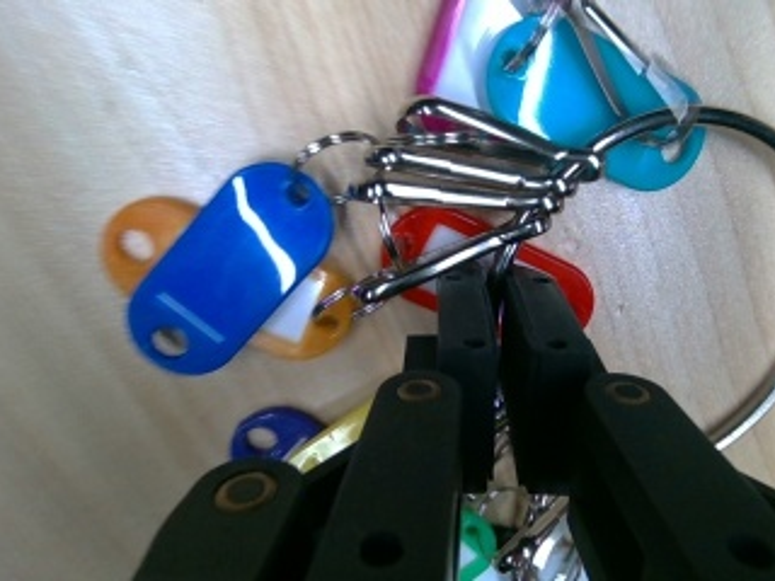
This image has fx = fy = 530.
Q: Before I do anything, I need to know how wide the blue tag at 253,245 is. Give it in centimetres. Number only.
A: 2.2
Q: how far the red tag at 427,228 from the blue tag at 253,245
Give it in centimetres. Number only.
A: 3.4
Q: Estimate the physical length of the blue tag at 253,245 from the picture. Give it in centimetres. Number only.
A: 4.7
